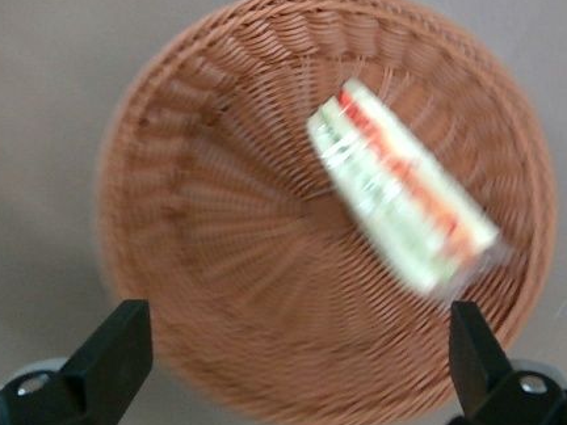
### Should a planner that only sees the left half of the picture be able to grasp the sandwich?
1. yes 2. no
2. no

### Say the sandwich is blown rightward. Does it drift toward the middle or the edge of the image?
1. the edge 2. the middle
1. the edge

